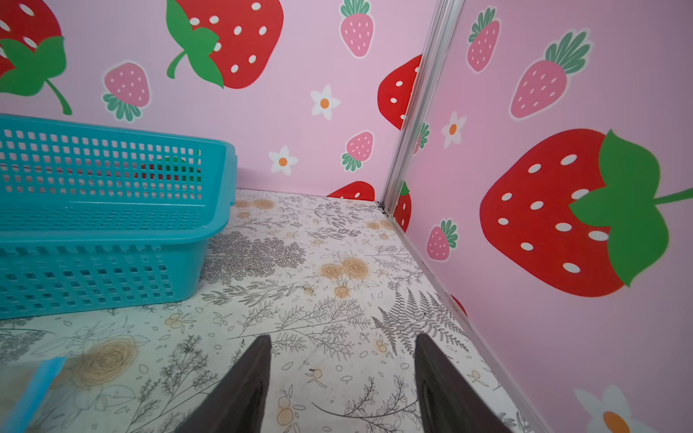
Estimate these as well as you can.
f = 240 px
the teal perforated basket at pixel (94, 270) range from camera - 8.0 in
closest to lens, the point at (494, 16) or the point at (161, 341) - The point at (161, 341)
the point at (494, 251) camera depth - 13.9 in
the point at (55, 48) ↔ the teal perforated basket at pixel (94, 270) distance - 16.4 in
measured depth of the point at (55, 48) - 15.1 in
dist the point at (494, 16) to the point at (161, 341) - 23.3 in
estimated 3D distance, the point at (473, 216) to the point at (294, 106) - 15.4 in
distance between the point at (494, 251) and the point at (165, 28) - 24.3 in
